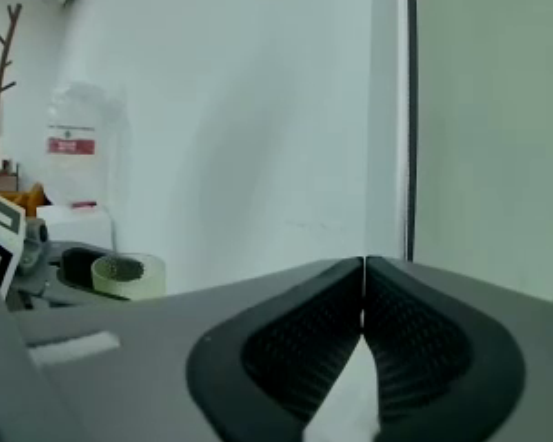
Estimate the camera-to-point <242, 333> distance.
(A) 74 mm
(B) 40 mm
(A) 74 mm
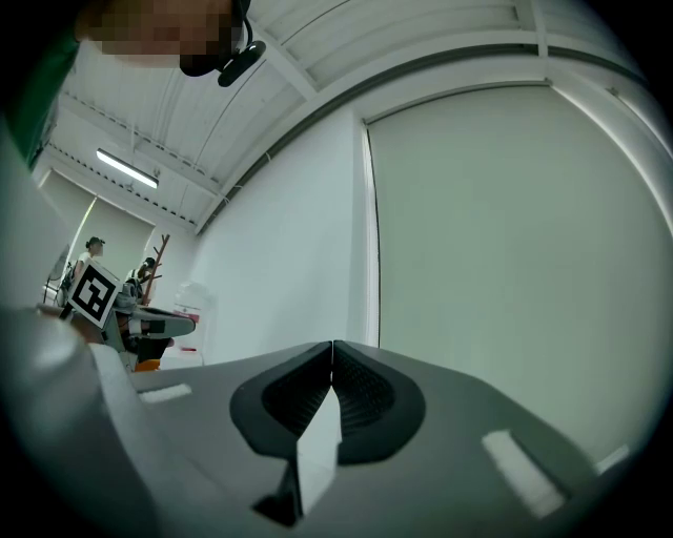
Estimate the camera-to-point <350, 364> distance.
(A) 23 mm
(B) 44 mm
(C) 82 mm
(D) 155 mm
(C) 82 mm
